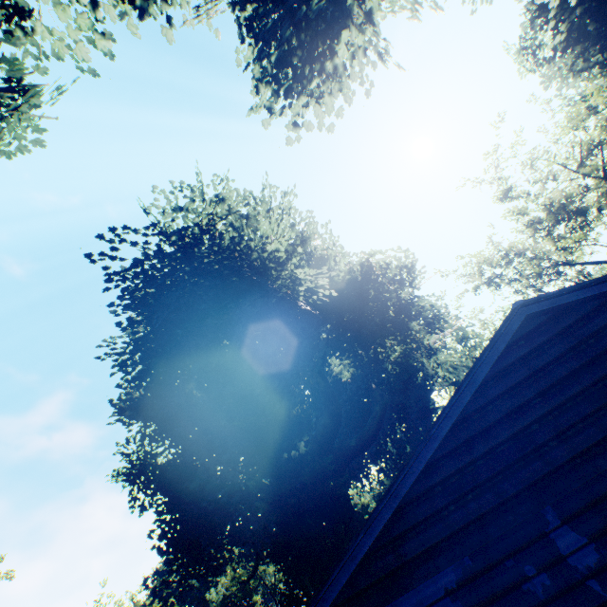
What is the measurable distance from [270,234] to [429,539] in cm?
1468

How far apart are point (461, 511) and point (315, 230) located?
559 inches

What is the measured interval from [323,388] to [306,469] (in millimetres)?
4742

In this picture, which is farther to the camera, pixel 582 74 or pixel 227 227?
pixel 582 74

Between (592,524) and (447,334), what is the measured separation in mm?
15618

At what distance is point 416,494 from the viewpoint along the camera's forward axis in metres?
4.74

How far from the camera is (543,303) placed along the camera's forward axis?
4.88 m

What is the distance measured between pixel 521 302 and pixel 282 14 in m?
6.69

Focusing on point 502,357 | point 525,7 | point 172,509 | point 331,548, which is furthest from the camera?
point 525,7

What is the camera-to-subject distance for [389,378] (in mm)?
26062

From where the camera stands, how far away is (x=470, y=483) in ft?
14.9

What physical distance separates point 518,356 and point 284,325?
13.6m

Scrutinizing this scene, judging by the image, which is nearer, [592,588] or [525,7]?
[592,588]

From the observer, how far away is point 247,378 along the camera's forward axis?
17.7 metres

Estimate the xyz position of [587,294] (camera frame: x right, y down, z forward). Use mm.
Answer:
(4384, -139, 4684)

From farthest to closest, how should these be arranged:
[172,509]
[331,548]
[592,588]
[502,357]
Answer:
[172,509] → [331,548] → [502,357] → [592,588]

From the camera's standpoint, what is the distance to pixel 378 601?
4297 millimetres

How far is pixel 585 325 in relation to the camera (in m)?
4.93

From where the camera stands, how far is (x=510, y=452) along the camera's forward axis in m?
4.51

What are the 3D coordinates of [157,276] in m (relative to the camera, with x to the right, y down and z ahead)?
(-6.63, -1.23, 13.82)

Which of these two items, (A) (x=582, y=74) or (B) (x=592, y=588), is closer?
(B) (x=592, y=588)

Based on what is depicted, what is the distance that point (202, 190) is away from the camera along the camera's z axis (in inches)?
718

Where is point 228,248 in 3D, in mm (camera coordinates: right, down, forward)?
(-2793, -2055, 11242)
